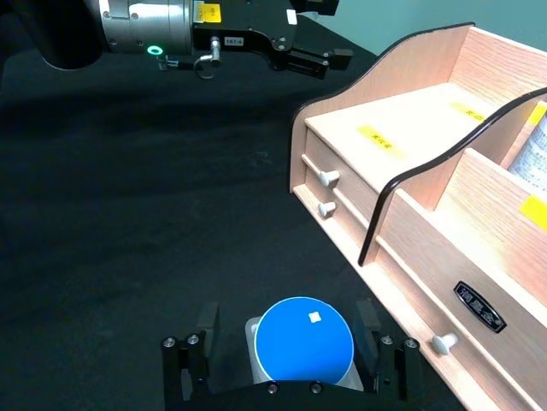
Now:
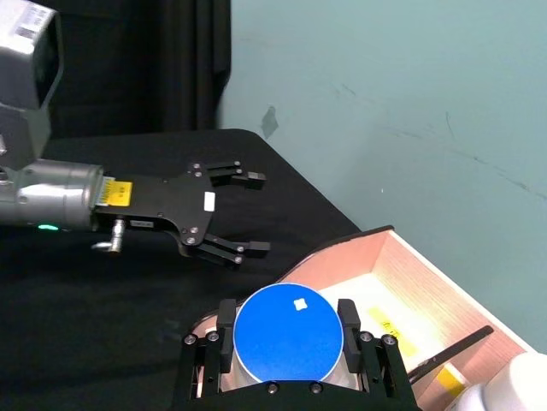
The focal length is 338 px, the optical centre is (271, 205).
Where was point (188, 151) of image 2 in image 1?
hidden
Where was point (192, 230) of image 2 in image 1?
[281, 39]
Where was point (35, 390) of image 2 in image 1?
[163, 195]
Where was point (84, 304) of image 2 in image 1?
[183, 144]
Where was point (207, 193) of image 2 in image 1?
[288, 10]
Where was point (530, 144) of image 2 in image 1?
out of view
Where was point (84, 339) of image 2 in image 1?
[190, 165]
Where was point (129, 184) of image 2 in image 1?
[217, 5]
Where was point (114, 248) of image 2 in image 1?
[215, 58]
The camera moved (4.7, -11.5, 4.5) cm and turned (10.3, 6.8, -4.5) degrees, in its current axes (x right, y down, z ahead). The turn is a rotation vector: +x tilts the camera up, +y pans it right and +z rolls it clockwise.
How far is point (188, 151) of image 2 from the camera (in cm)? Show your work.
Match in image 1: hidden, so can't triangulate
Depth ≈ 67.3 cm
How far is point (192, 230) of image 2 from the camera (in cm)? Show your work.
Match in image 1: (281, 39)
Lens distortion: small
Without the rotation = (281, 39) rotated by (-10.3, -6.8, 4.5) degrees = (251, 108)
Parallax in y = 108 - 230 = -122 px
Pixels from centre = 108 - 205 = -97 px
Depth = (focal length · move down - pixels from centre · move ahead) / parallax = (338 · (-11.5) - (-97) · 4.5) / (-122) = (-3887 - (-436.5)) / (-122) = -3450.5 / (-122) = 28.3 cm
